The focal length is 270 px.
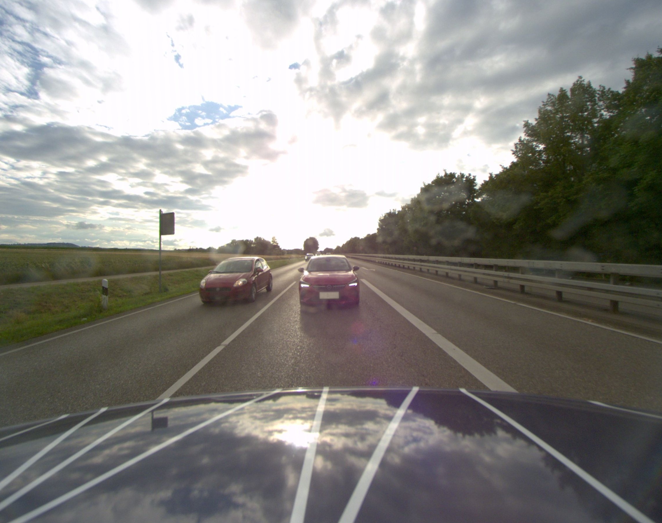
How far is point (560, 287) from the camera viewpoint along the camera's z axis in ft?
21.6

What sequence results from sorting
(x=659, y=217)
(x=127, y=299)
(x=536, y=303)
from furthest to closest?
1. (x=659, y=217)
2. (x=127, y=299)
3. (x=536, y=303)

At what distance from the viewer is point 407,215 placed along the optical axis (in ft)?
177

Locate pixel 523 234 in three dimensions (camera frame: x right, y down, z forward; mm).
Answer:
(18148, -2555, 25283)

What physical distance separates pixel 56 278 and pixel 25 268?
1.75 m

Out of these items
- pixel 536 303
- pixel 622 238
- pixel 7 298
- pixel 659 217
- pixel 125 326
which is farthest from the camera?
pixel 622 238

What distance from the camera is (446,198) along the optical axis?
123ft

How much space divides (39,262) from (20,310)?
38.8 feet

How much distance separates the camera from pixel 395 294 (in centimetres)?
1023

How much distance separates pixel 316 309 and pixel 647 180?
1612 cm

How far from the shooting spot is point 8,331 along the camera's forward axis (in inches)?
265

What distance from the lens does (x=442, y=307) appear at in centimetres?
763

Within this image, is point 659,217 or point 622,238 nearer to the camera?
point 659,217

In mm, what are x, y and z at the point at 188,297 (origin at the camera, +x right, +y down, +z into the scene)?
(-5820, 1467, 10793)

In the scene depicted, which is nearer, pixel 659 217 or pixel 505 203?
pixel 659 217

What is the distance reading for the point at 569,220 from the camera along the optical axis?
17.2m

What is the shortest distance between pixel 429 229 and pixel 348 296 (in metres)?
40.4

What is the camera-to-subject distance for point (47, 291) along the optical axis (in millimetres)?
9931

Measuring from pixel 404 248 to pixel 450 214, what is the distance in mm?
21785

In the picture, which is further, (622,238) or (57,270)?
(622,238)

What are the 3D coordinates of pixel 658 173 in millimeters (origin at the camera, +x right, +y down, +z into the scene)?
(14940, -3993, 12235)

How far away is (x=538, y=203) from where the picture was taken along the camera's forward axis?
64.5ft

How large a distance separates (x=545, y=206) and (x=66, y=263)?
1248 inches
